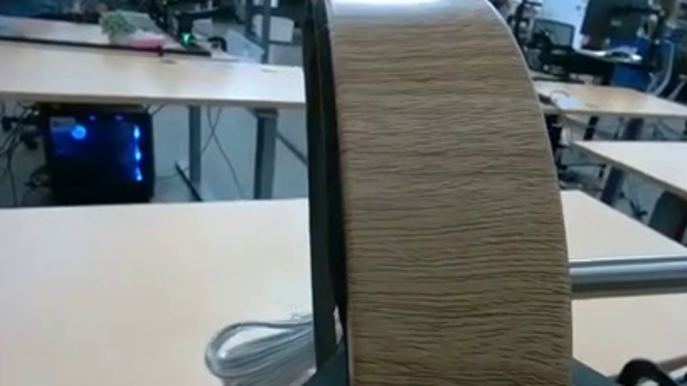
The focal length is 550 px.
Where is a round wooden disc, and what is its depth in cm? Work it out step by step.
Location: (457, 304)
Endpoints: (345, 287), (566, 260)
Size in pixels = √((566 - 345)² + (287 - 260)²) = 223 px
Physical size ≈ 3.4 cm
Depth = focal length × physical size / size in pixels = 550 × 3.4 / 223 = 8.4 cm
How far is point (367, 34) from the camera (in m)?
0.091
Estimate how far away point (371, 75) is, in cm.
8.7
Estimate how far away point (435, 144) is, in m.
0.085
